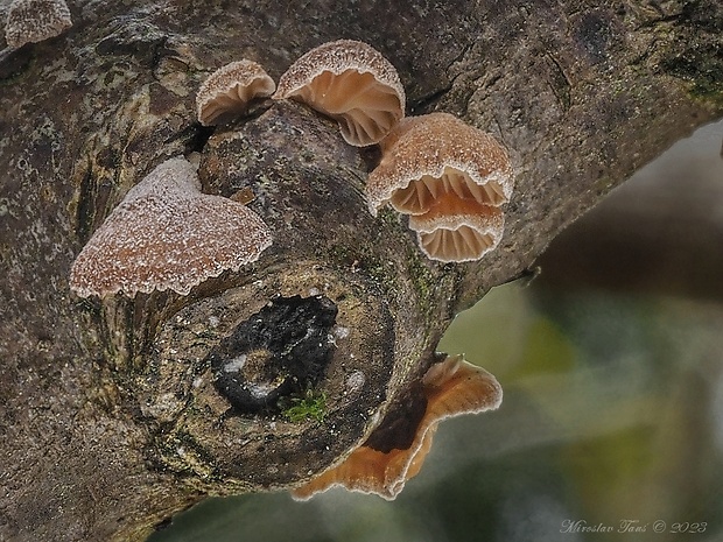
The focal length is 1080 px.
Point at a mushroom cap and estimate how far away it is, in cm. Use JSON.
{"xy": [404, 465], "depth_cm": 8.0}
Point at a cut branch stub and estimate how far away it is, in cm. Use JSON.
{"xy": [292, 318], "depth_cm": 6.7}
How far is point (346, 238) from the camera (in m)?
0.066
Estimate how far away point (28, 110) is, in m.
0.070
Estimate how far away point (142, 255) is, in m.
0.059
